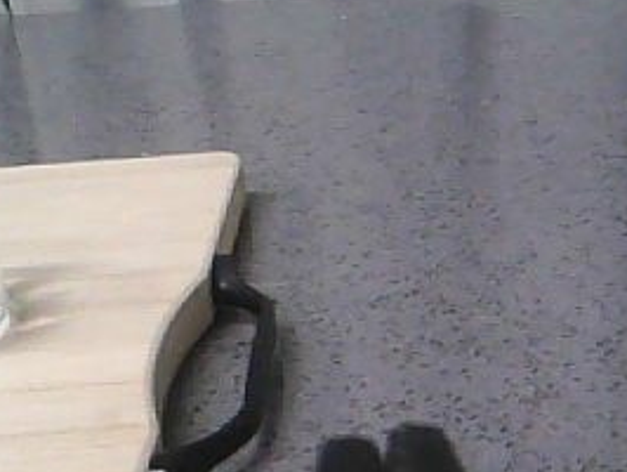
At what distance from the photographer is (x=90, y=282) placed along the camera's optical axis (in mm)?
344

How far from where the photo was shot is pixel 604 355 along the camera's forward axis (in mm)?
312

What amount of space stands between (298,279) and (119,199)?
0.072m

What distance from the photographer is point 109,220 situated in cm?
38.2

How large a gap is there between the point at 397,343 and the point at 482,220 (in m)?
0.085

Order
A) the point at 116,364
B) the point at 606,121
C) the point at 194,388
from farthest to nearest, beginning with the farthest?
the point at 606,121
the point at 194,388
the point at 116,364

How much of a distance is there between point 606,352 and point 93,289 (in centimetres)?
14.7

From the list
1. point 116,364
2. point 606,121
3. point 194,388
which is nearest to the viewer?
point 116,364

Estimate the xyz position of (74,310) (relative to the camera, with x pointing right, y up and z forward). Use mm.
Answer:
(-66, -20, 327)

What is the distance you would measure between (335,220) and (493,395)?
12.7 centimetres

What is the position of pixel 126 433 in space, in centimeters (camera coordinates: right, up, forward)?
(-4.2, -4.5, 26.8)

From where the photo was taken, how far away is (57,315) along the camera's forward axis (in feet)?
1.073

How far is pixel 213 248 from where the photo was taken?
35.8cm

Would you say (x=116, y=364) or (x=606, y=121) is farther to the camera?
(x=606, y=121)

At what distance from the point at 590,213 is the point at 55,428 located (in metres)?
0.204

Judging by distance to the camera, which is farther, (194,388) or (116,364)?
(194,388)

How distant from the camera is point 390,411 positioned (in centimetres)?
29.9

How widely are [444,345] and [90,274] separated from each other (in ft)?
0.350

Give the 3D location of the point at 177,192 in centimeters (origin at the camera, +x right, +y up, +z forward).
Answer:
(-4.6, 1.5, 40.0)

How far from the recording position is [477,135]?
477mm

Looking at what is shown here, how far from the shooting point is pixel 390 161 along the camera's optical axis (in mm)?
459

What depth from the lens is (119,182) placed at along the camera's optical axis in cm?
41.2
